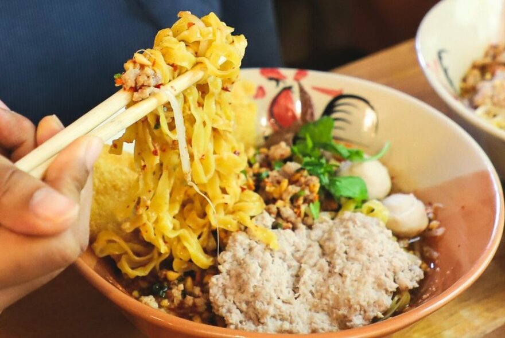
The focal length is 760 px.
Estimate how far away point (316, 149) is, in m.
0.367
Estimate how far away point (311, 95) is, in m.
0.395
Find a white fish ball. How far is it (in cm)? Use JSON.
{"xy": [369, 176], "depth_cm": 35.1}
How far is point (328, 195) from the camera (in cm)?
34.8
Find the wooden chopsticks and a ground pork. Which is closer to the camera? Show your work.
Wooden chopsticks: pixel (108, 124), depth ≈ 26.6 cm
Ground pork: pixel (313, 278), depth ≈ 30.0 cm
Comparison: 26.6 < 30.0
Answer: wooden chopsticks
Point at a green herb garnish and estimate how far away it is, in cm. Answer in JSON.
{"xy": [326, 169], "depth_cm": 35.1}
